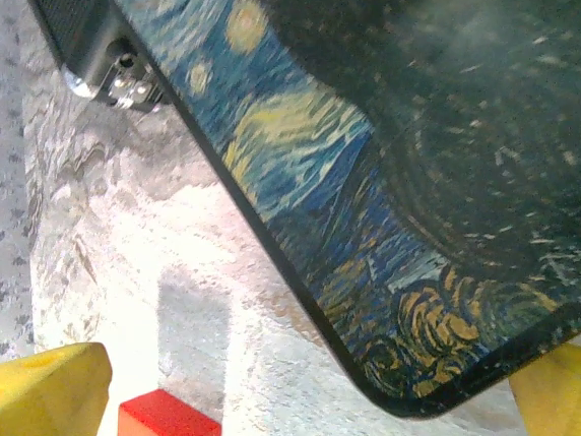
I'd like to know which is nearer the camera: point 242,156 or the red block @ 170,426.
point 242,156
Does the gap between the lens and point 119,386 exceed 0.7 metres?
No
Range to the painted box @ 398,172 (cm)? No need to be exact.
That's 8 centimetres.
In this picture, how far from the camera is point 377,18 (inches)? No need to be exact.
Approximately 3 inches.
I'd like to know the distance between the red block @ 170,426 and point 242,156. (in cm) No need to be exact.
Roughly 19 centimetres.
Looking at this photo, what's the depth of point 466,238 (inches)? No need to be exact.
That's 3 inches.
